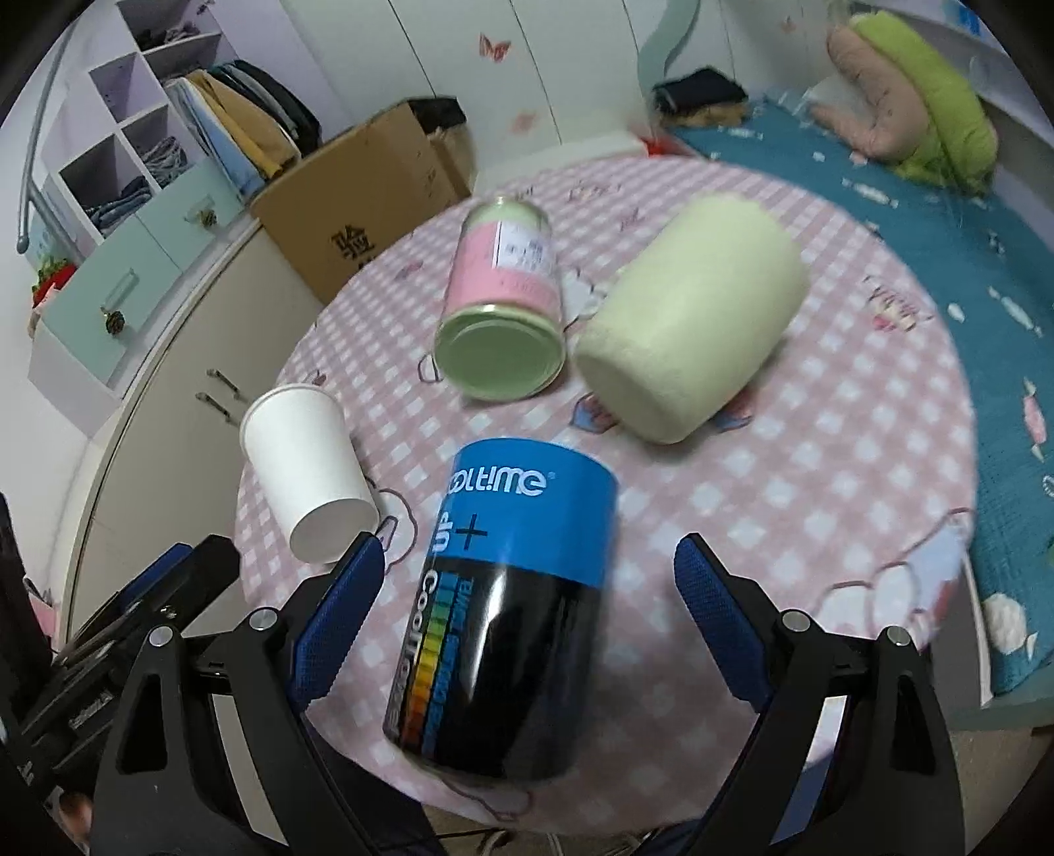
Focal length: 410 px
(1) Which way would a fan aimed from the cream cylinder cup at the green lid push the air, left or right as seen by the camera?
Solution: left
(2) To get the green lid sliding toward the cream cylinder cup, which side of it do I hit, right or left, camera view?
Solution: left
